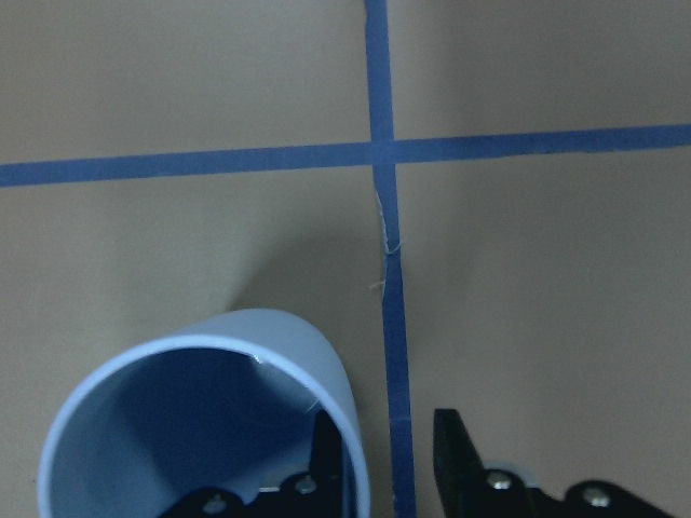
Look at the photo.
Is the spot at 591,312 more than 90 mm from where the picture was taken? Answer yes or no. yes
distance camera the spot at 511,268 222 mm
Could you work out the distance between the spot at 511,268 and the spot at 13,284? 221 mm
